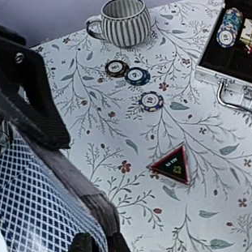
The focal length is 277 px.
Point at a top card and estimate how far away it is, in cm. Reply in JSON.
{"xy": [32, 212], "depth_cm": 11.3}
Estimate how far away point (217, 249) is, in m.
0.296
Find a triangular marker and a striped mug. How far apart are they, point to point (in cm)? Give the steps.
Triangular marker: pixel (175, 165), depth ≈ 37.8 cm
Striped mug: pixel (122, 21), depth ≈ 49.1 cm
Offset in the image plane ≈ 24.7 cm
Depth offset = 49.1 - 37.8 = 11.3 cm
Distance = √(offset in the image plane² + depth offset²) = √(24.7² + 11.3²) = 27.2 cm
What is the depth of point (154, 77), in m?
0.490
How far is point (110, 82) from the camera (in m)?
0.503
